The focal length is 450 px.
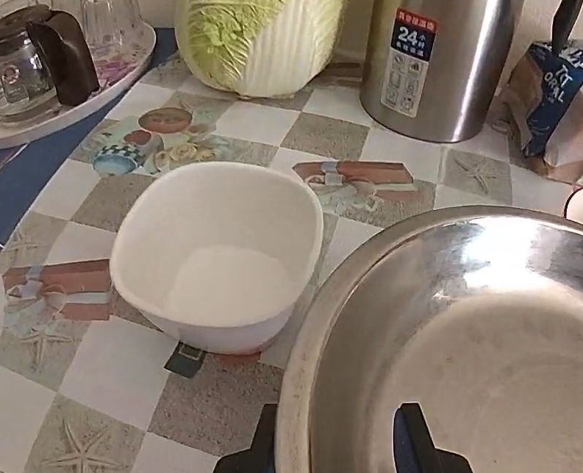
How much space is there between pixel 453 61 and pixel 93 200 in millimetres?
305

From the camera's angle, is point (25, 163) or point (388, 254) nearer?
point (388, 254)

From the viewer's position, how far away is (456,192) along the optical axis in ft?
1.126

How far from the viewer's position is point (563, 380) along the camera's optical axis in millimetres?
147

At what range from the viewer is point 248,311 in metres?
0.274

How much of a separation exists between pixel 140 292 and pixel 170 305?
0.043 m

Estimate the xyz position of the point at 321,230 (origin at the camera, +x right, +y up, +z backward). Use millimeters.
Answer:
(16, 3, -236)

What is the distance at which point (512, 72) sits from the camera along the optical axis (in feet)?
1.260

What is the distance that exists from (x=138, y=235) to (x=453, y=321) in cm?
17.5

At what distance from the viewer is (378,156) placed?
37.1cm

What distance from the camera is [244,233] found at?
29.9 centimetres

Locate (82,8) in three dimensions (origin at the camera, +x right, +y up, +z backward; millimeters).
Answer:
(-239, 265, -426)

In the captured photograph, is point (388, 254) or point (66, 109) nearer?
point (388, 254)

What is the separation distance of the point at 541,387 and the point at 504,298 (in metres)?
0.041

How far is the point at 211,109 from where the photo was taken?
0.410 meters

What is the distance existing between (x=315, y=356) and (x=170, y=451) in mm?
158

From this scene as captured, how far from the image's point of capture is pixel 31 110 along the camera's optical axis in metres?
0.399

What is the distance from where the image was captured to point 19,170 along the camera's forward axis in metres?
0.366

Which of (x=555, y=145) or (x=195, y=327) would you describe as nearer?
(x=195, y=327)

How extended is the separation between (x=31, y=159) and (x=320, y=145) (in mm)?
272

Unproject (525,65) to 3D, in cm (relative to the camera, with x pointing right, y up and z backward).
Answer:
(21.1, 16.8, -36.1)

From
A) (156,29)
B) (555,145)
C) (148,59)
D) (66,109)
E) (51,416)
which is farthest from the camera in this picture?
(156,29)

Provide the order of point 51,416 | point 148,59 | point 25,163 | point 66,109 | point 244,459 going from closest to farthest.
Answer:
point 244,459 < point 51,416 < point 25,163 < point 66,109 < point 148,59
